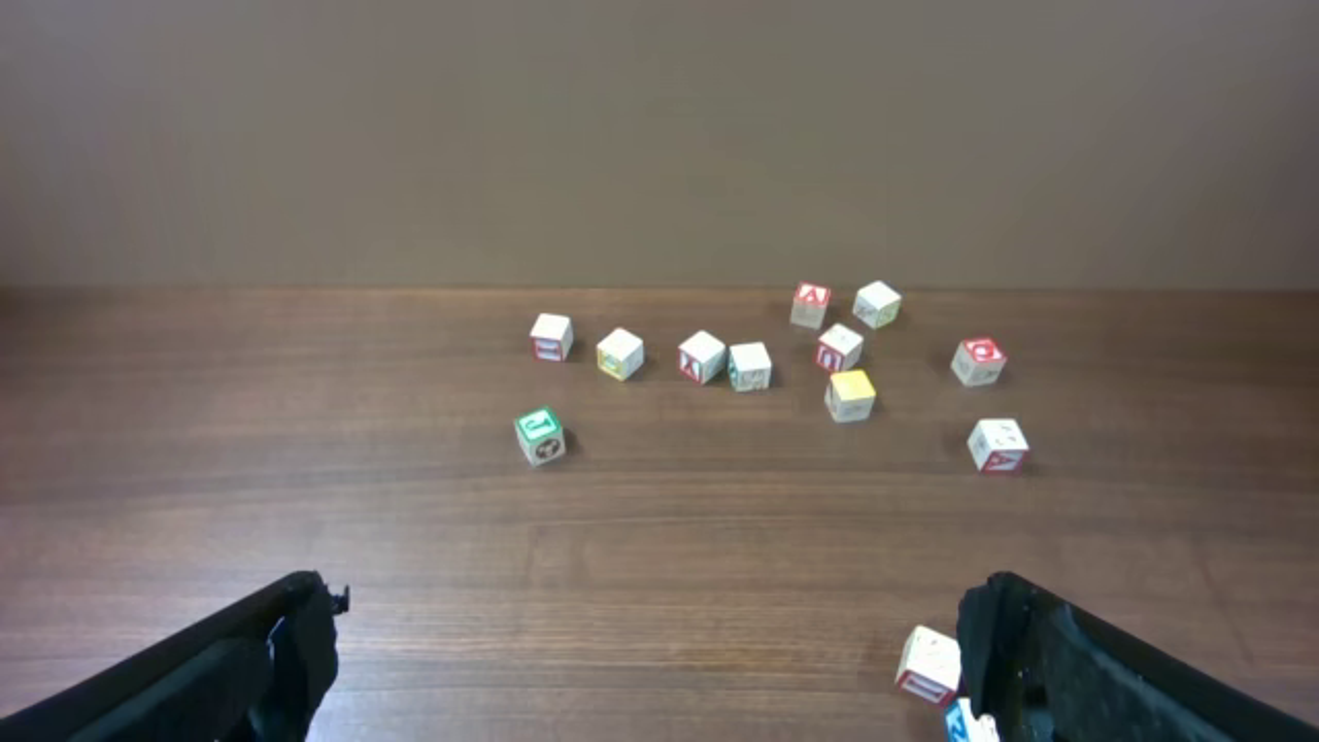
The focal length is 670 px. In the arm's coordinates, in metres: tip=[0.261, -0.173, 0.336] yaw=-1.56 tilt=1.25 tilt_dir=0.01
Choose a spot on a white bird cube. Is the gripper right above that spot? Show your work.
White bird cube: at (932, 656)
Going straight down, the gripper lands: below the image
Error right in the image ≈ 0.168 m
Error up in the image ≈ 0.121 m
Image right, in the arm's axes = (cos(yaw), sin(yaw)) = (cos(-1.56), sin(-1.56)) = (0.011, -1.000)
Image up, in the arm's axes = (-sin(yaw), cos(yaw)) = (1.000, 0.011)
Move = error right × image right + error up × image up = 0.168 × (0.011, -1.000) + 0.121 × (1.000, 0.011) = (0.123, -0.167) m
New position = tip + move = (0.261, -0.173) + (0.123, -0.167) = (0.384, -0.340) m
Length of the move = √(0.123² + (-0.167)²) = 0.207 m
Lined up (within 0.02 m)? 0.207 ≥ 0.02, so no
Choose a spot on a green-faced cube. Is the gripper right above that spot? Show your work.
Green-faced cube: at (538, 425)
Going straight down, the gripper lands: below the image
Error right in the image ≈ -0.093 m
Error up in the image ≈ 0.301 m
Image right, in the arm's axes = (cos(yaw), sin(yaw)) = (cos(-1.56), sin(-1.56)) = (0.011, -1.000)
Image up, in the arm's axes = (-sin(yaw), cos(yaw)) = (1.000, 0.011)
Move = error right × image right + error up × image up = -0.093 × (0.011, -1.000) + 0.301 × (1.000, 0.011) = (0.300, 0.096) m
New position = tip + move = (0.261, -0.173) + (0.300, 0.096) = (0.561, -0.077) m
Length of the move = √(0.300² + 0.096²) = 0.315 m
Lined up (within 0.02 m)? 0.315 ≥ 0.02, so no
